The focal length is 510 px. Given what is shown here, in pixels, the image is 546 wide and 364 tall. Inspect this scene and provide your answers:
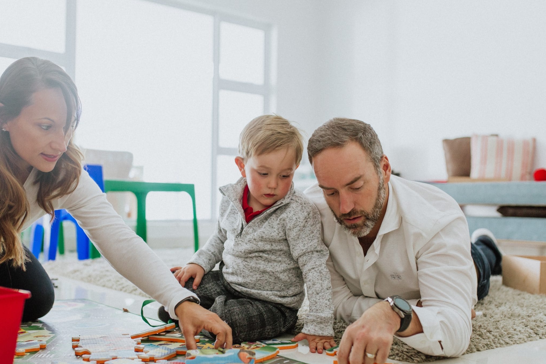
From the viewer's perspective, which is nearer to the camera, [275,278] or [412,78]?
[275,278]

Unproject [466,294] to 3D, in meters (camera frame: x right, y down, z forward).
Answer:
(0.49, 0.29, 1.31)

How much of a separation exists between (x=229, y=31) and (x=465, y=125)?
286 centimetres

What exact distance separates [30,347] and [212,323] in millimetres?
484

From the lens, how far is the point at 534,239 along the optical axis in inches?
132

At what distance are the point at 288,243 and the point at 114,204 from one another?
2899 mm

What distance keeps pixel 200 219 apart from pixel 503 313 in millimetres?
4271

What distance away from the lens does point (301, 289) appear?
1599 mm

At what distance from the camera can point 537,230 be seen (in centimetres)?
332

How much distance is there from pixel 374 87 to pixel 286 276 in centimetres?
466

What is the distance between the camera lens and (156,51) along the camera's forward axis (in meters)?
5.46

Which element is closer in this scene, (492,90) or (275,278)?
(275,278)

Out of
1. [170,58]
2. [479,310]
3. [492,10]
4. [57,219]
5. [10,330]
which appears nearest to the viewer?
[10,330]

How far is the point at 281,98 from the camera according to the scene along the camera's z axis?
245 inches

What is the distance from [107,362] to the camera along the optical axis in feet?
3.79

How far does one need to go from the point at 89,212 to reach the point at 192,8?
4.74 metres

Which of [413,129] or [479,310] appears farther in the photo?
[413,129]

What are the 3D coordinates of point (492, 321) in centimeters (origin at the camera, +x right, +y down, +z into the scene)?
(73, 46, 172)

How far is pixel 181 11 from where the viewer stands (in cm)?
566

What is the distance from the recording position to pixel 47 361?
1198 millimetres

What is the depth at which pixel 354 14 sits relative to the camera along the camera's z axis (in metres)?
6.19

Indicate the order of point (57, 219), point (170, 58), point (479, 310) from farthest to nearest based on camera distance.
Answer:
point (170, 58) > point (57, 219) > point (479, 310)

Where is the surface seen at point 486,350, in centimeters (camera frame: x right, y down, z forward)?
(59, 47, 143)
